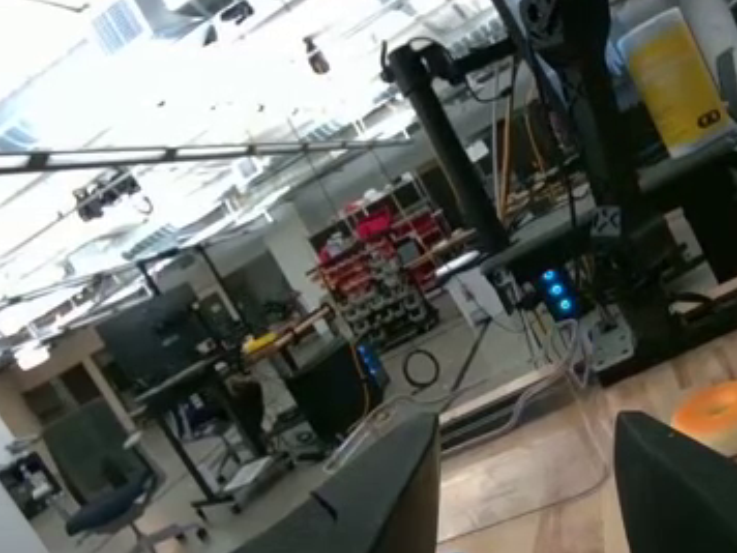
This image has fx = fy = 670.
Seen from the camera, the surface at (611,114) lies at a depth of 2 ft.
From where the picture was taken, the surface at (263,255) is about 18 ft away.
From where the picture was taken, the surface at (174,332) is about 13 ft away.
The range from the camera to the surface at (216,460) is 14 ft.
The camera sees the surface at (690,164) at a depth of 3 ft.
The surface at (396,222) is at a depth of 16 ft.
